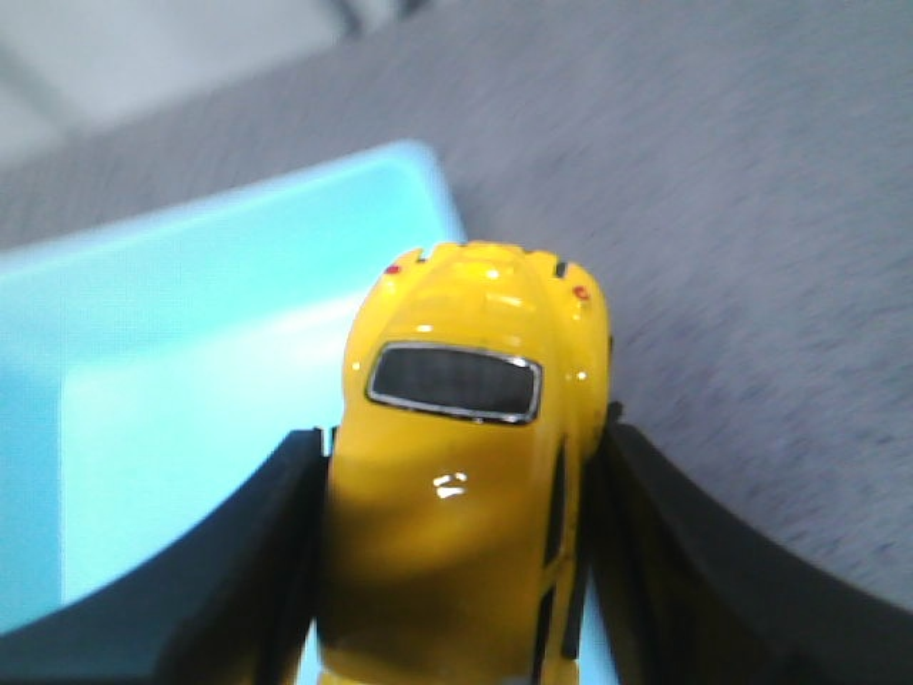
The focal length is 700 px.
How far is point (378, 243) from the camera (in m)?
0.339
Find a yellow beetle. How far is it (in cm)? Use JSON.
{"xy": [477, 371], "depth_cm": 10.3}
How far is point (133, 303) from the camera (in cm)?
33.3
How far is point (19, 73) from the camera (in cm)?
42.2
